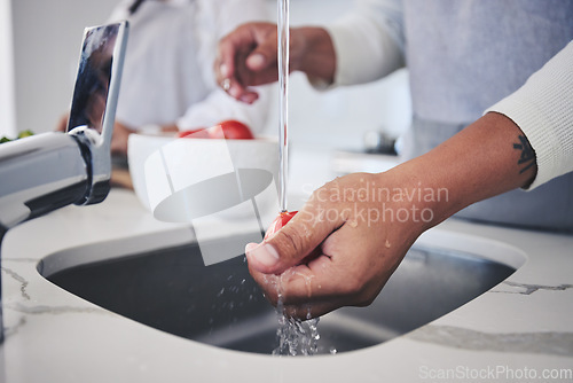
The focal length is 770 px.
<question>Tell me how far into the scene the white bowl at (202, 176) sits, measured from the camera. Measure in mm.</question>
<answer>Around 1096 millimetres.</answer>
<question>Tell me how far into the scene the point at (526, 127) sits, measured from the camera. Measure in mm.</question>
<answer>Around 871 millimetres.</answer>
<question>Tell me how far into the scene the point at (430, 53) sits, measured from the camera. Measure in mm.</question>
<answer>Around 1255 millimetres.</answer>
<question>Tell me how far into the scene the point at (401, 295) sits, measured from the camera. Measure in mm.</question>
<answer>Around 1102 millimetres.</answer>
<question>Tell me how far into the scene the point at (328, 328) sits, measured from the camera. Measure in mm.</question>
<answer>Around 1085 millimetres.</answer>
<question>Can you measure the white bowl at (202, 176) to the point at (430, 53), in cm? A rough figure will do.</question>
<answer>Around 44 centimetres.</answer>
